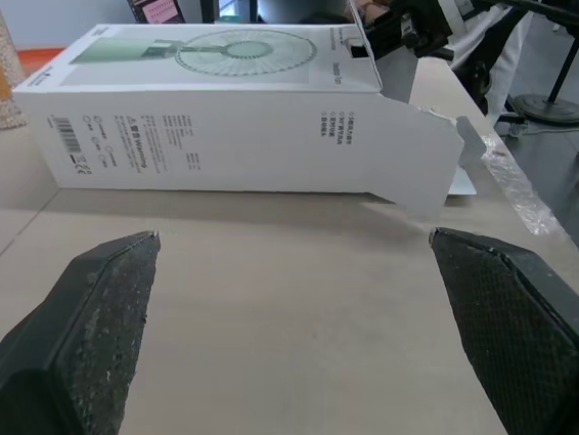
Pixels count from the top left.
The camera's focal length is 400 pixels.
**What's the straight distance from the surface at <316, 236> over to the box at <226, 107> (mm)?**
~104 millimeters.

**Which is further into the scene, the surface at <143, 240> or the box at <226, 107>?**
The box at <226, 107>.

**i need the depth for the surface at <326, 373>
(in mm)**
~192 millimeters.

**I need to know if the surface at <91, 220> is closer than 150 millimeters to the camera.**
No.

